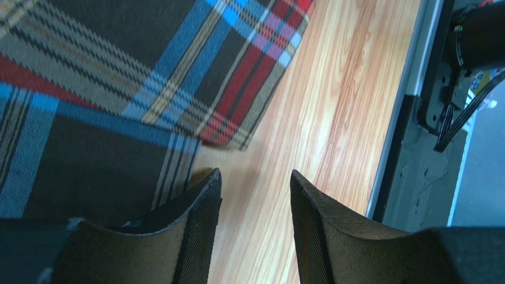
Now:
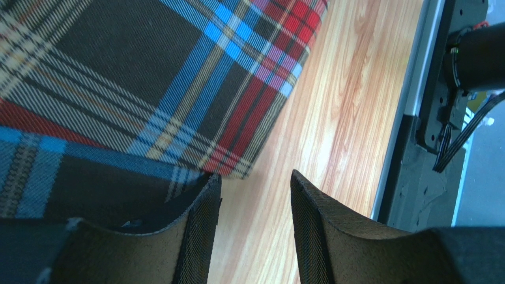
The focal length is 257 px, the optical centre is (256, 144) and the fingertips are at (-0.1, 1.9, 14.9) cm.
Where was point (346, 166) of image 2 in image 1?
[346, 144]
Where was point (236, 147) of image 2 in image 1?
[234, 115]
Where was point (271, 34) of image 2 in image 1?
[269, 1]
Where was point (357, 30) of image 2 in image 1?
[358, 4]
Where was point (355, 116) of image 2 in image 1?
[356, 93]
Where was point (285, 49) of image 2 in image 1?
[283, 17]
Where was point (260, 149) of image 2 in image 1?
[258, 120]
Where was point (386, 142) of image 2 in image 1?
[387, 122]
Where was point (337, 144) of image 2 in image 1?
[337, 121]
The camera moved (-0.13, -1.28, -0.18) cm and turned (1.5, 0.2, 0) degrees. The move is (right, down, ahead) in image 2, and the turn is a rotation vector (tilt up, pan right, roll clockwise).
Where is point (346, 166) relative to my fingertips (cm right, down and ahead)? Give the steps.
Same point in image 1: (346, 144)
Lens distortion: small
With the camera's turn undone = (346, 144) rotated by (-1.5, -0.2, 0) degrees = (345, 151)
Shift in y = 151 - 166 = -15 px
Pixels from centre = 151 - 144 = 7 px
Depth = (focal length * move down - pixels from centre * move ahead) / shift = (257 * (-1.28) - 7 * (-0.18)) / (-15) = (-328.96 - (-1.26)) / (-15) = -327.7 / (-15) = 21.8 cm
Right of the camera = (x - centre x) * depth / focal length = (346 - 256) * 21.8 / 257 = 7.6 cm
Down from the camera = (y - centre y) * depth / focal length = (166 - 144) * 21.8 / 257 = 1.9 cm
From the fingertips = (right, down, depth) - fingertips = (7.6, 1.9, 21.8) - (-0.1, 1.9, 14.9) = (7.7, 0.0, 6.9) cm
Would the fingertips close on that exact spot? no
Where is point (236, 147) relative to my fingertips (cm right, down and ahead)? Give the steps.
Same point in image 1: (234, 115)
Lens distortion: small
With the camera's turn undone = (234, 115) rotated by (-1.5, -0.2, 0) degrees = (233, 122)
Shift in y = 122 - 147 = -25 px
Pixels from centre = 122 - 144 = -22 px
Depth = (focal length * move down - pixels from centre * move ahead) / shift = (257 * (-1.28) - (-22) * (-0.18)) / (-25) = (-328.96 - 3.96) / (-25) = -332.92 / (-25) = 13.3 cm
Right of the camera = (x - centre x) * depth / focal length = (236 - 256) * 13.3 / 257 = -1.0 cm
Down from the camera = (y - centre y) * depth / focal length = (147 - 144) * 13.3 / 257 = 0.2 cm
From the fingertips = (right, down, depth) - fingertips = (-1.0, 0.2, 13.3) - (-0.1, 1.9, 14.9) = (-0.9, -1.7, -1.6) cm
Would the fingertips close on that exact spot? no
